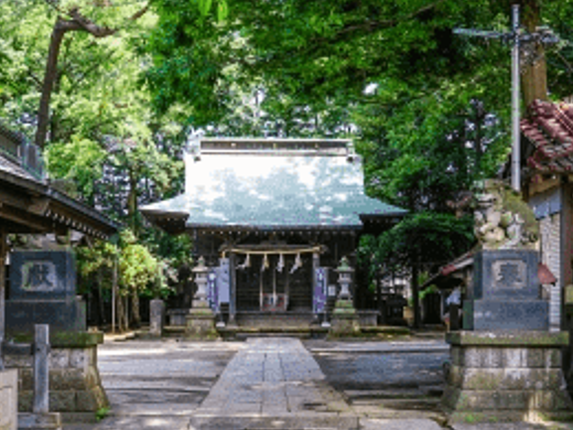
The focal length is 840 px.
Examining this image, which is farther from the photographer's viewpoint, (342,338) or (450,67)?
(342,338)

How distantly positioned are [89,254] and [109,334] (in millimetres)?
3253

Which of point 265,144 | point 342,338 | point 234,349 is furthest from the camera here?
point 265,144

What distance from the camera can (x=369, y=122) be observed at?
1259 inches

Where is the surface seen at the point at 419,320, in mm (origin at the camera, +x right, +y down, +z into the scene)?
(4593, 3669, 28908)

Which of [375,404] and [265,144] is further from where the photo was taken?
[265,144]

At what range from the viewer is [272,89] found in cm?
1740

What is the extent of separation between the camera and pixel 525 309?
957 cm

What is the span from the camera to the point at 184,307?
1226 inches

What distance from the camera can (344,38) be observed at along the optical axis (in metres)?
12.8

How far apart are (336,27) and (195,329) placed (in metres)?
15.4

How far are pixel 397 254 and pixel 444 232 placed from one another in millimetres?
1776

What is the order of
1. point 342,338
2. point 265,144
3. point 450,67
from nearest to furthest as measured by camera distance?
point 450,67, point 342,338, point 265,144

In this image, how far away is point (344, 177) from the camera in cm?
3144

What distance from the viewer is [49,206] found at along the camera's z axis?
7.34 m

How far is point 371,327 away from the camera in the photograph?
2783 cm

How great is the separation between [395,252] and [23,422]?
65.0 ft

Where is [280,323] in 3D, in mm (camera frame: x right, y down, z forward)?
(-193, 3800, 29300)

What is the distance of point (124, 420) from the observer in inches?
369

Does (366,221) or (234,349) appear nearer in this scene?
(234,349)

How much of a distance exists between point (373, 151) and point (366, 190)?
1.94 m

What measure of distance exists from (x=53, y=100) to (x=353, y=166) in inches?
464

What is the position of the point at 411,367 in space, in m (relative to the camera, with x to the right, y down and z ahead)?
(2.34, 2.86, 15.66)
